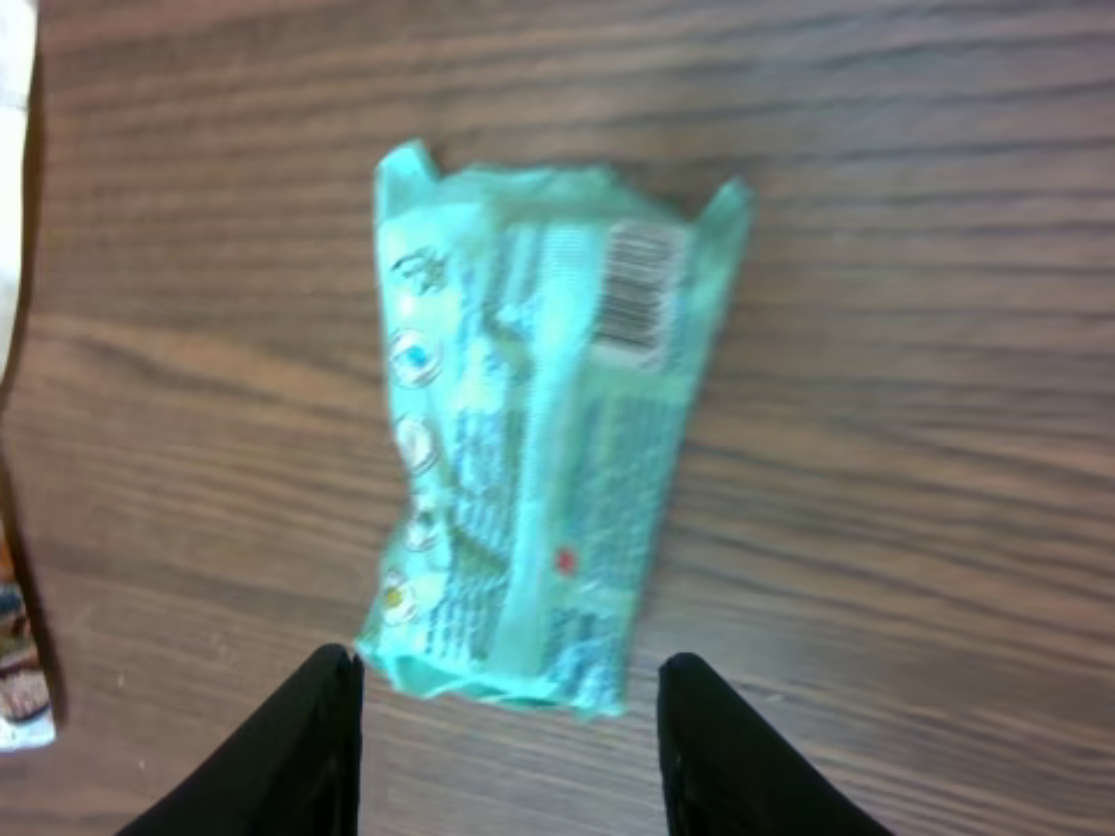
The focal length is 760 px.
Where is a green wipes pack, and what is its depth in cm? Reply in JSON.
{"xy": [554, 286], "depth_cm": 14.7}
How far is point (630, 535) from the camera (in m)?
0.161
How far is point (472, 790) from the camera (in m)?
0.222
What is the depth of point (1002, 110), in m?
0.149
